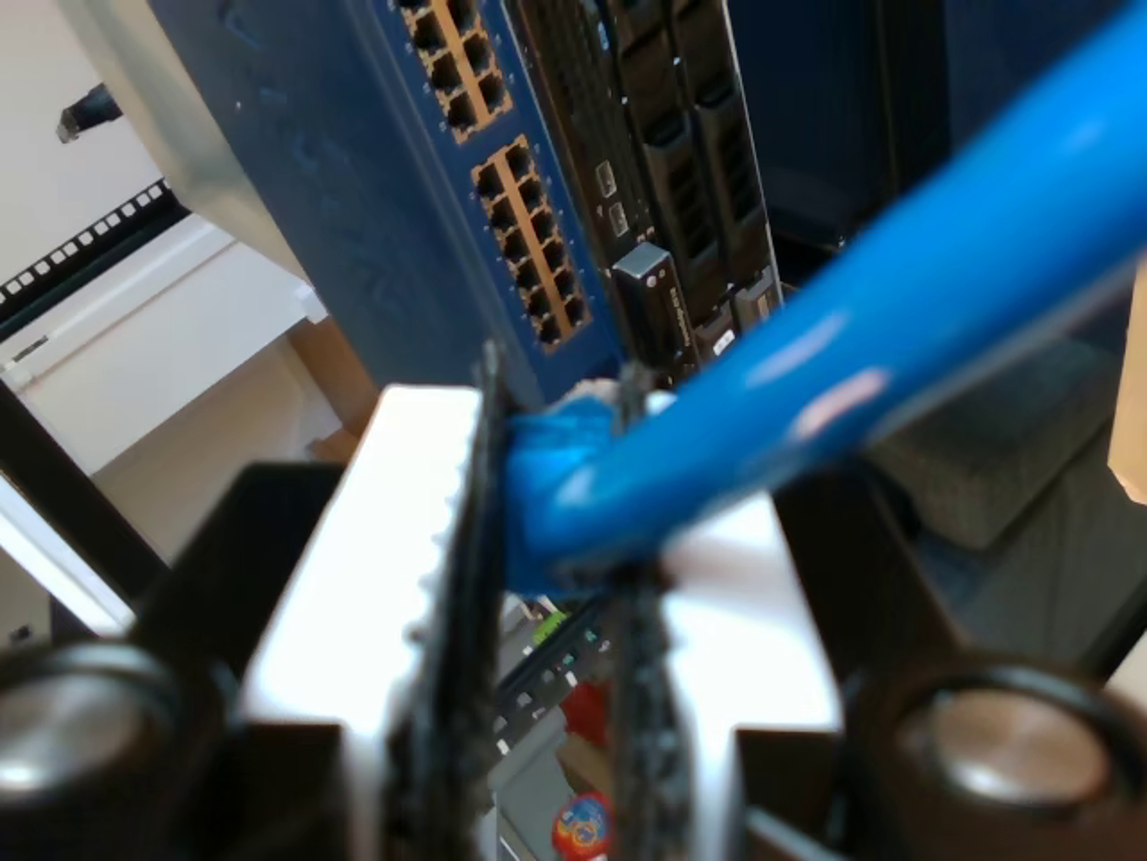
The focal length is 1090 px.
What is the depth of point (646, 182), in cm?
42.3
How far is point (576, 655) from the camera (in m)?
0.543
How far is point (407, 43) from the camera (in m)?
0.346
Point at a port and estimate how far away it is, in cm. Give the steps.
Location: (527, 232)
Edges: (502, 256), (559, 234)
Size in the image = sqrt((559 - 502)^2 + (256 - 234)^2) = 61 px
Real size: about 2.3 cm
Depth = focal length * real size / size in the image = 1090 * 2.3 / 61 = 41.1 cm
